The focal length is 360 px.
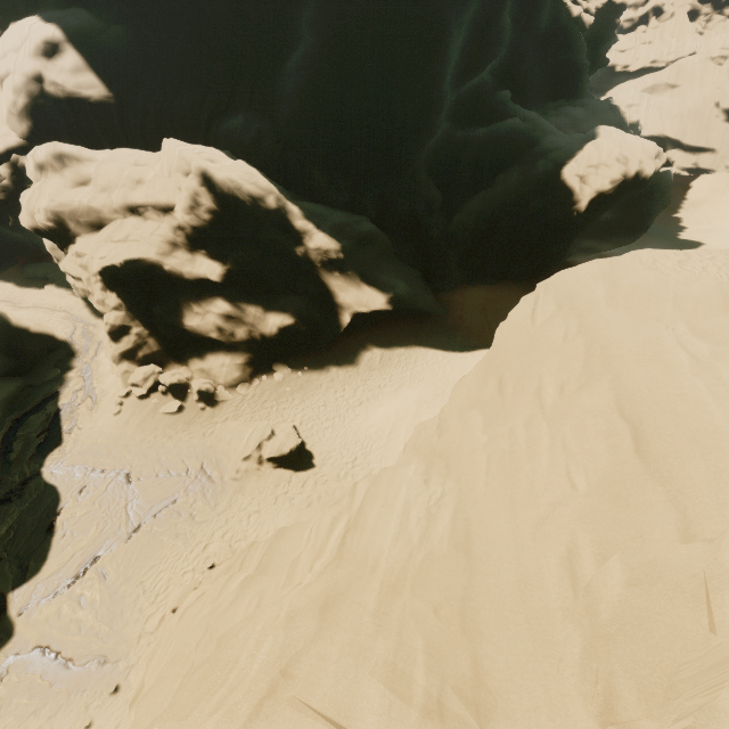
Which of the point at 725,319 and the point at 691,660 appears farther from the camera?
the point at 725,319

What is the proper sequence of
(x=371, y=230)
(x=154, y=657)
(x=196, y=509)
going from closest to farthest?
(x=154, y=657), (x=196, y=509), (x=371, y=230)

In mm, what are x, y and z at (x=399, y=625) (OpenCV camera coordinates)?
(606, 4558, 6355)

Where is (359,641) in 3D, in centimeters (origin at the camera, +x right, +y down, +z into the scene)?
(-8, 413, 543)

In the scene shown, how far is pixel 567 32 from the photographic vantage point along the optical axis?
125ft

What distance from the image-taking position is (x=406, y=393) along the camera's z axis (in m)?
22.6

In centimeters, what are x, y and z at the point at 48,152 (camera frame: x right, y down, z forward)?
(-1892, -1271, 2181)

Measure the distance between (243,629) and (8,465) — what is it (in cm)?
1830

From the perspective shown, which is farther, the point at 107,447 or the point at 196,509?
the point at 107,447

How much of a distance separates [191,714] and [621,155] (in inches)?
1409

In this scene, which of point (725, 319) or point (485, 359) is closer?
point (725, 319)

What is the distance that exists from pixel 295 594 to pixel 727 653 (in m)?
6.67

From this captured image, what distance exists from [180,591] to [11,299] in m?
32.5

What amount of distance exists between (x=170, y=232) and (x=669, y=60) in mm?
77365

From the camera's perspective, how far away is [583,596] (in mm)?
5695

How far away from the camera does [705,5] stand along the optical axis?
5766cm

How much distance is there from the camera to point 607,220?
98.2ft

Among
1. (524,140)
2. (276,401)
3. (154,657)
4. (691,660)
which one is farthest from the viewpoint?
(524,140)

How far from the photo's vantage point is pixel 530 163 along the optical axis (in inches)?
1170

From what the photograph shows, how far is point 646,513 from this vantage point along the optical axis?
6.32m

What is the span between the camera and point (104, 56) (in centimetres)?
2700

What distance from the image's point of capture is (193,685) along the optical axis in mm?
5367

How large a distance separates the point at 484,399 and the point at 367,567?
5869 mm
